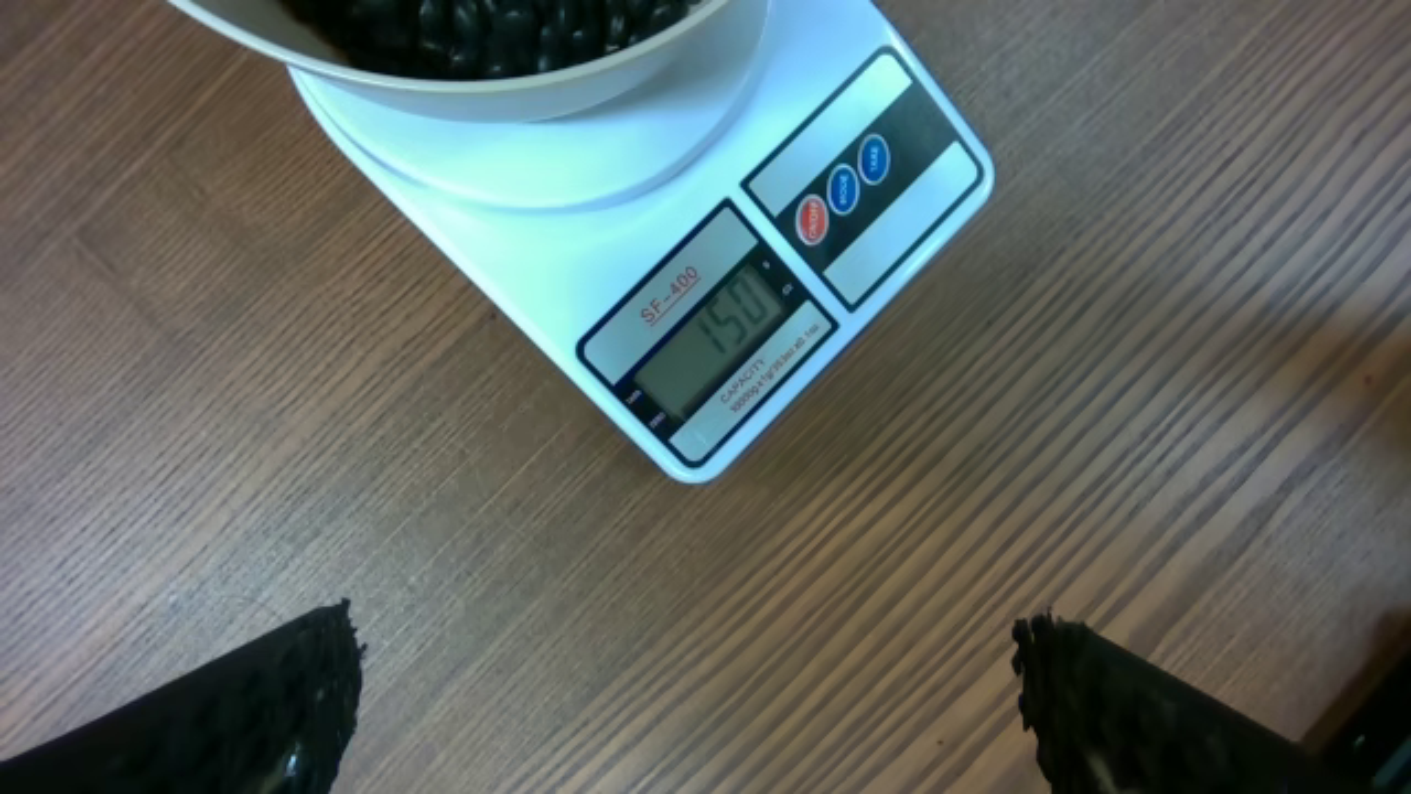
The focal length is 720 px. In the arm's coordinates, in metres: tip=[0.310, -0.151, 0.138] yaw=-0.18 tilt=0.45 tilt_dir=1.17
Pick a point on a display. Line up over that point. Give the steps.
Display: pixel (722, 331)
Where the gripper would land: (658, 489)
Error right in the image ≈ 0.019 m
Error up in the image ≈ 0.053 m
Image right, in the arm's axes = (cos(yaw), sin(yaw)) = (cos(-0.18), sin(-0.18)) = (0.984, -0.179)
Image up, in the arm's axes = (-sin(yaw), cos(yaw)) = (0.179, 0.984)
Move = error right · image right + error up · image up = 0.019 · (0.984, -0.179) + 0.053 · (0.179, 0.984) = (0.028, 0.049) m
New position = tip + move = (0.310, -0.151) + (0.028, 0.049) = (0.338, -0.102) m
Distance to move = √(0.028² + 0.049²) = 0.056 m
Lined up before moving (within 0.02 m)? 0.056 ≥ 0.02, so no
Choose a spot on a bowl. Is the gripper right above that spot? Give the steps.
Bowl: pixel (552, 95)
Where the gripper would land: (658, 489)
Error right in the image ≈ -0.026 m
Error up in the image ≈ 0.094 m
Image right, in the arm's axes = (cos(yaw), sin(yaw)) = (cos(-0.18), sin(-0.18)) = (0.984, -0.179)
Image up, in the arm's axes = (-sin(yaw), cos(yaw)) = (0.179, 0.984)
Move = error right · image right + error up · image up = -0.026 · (0.984, -0.179) + 0.094 · (0.179, 0.984) = (-0.009, 0.097) m
New position = tip + move = (0.310, -0.151) + (-0.009, 0.097) = (0.301, -0.054) m
Distance to move = √((-0.009)² + 0.097²) = 0.097 m
Lined up (within 0.02 m)? 0.097 ≥ 0.02, so no
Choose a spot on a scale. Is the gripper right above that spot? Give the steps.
Scale: pixel (693, 228)
Where the gripper would land: (658, 489)
Error right in the image ≈ 0.009 m
Error up in the image ≈ 0.084 m
Image right, in the arm's axes = (cos(yaw), sin(yaw)) = (cos(-0.18), sin(-0.18)) = (0.984, -0.179)
Image up, in the arm's axes = (-sin(yaw), cos(yaw)) = (0.179, 0.984)
Move = error right · image right + error up · image up = 0.009 · (0.984, -0.179) + 0.084 · (0.179, 0.984) = (0.024, 0.081) m
New position = tip + move = (0.310, -0.151) + (0.024, 0.081) = (0.334, -0.070) m
Distance to move = √(0.024² + 0.081²) = 0.084 m
Lined up (within 0.02 m)? 0.084 ≥ 0.02, so no
